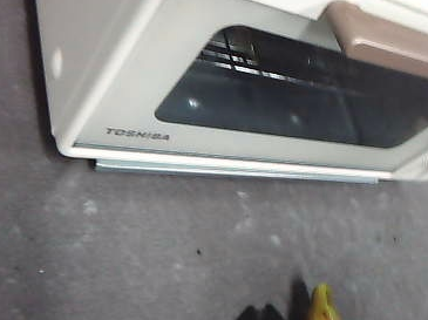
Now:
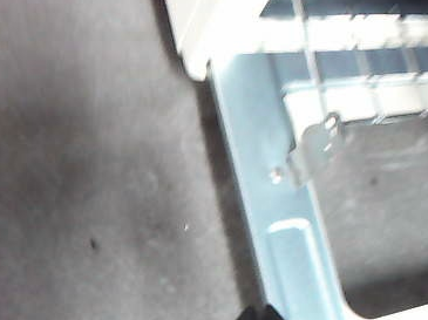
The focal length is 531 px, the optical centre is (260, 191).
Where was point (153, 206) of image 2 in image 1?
[15, 252]
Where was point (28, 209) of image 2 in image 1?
out of view
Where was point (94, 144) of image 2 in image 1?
out of view
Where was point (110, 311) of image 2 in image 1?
out of view
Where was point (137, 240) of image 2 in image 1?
out of view
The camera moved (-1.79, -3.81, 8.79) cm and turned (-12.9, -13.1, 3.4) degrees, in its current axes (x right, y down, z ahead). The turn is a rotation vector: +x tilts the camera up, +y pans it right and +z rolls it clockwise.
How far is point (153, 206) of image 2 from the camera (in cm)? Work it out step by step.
Same point in image 1: (15, 252)
Lens distortion: small
With the camera's turn undone = (15, 252) rotated by (12.9, 13.1, -3.4) degrees = (151, 141)
Parallax in y = 141 - 206 = -65 px
Pixels from centre = 141 - 191 = -50 px
Depth = (focal length * move down - pixels from centre * move ahead) / parallax = (531 * (-3.81) - (-50) * 8.79) / (-65) = (-2023.11 - (-439.5)) / (-65) = -1583.61 / (-65) = 24.4 cm
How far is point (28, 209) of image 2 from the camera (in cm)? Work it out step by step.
Same point in image 1: out of view, so can't triangulate
Depth by eye ≈ 22.3 cm
